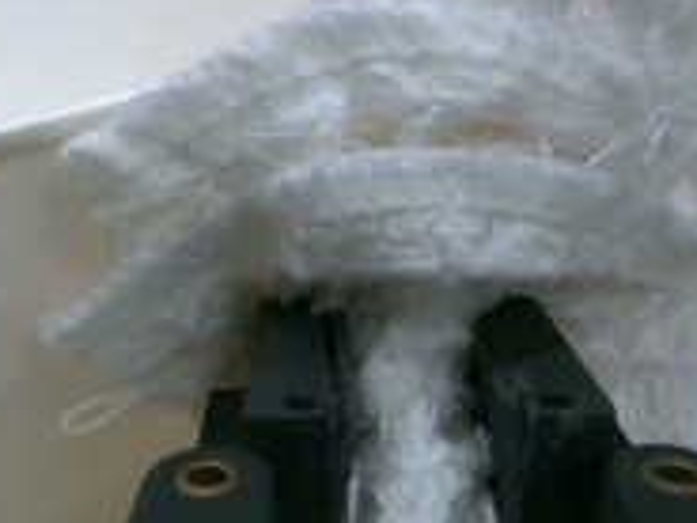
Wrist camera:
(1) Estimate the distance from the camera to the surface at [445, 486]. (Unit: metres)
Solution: 0.083
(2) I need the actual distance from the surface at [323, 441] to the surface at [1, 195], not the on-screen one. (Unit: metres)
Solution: 0.048
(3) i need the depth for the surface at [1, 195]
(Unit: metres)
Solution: 0.093
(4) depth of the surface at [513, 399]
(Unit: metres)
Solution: 0.081
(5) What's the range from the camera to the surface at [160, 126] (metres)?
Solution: 0.092
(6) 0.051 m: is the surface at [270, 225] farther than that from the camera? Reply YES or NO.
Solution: YES
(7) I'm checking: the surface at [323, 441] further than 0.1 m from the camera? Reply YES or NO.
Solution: NO
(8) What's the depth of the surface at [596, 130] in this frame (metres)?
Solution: 0.097
